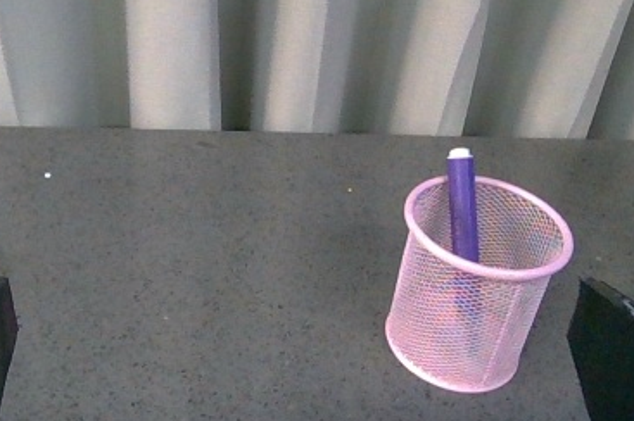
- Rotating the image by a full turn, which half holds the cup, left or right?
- Right
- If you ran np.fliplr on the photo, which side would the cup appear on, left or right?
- Left
